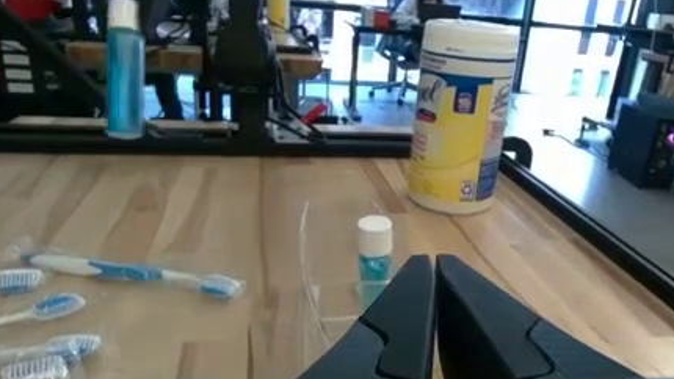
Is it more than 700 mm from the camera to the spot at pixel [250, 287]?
no

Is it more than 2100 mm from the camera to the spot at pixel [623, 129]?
yes

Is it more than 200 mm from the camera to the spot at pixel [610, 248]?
yes

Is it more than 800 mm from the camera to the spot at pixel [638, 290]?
no

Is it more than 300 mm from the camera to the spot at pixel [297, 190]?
yes

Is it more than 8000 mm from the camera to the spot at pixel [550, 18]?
no

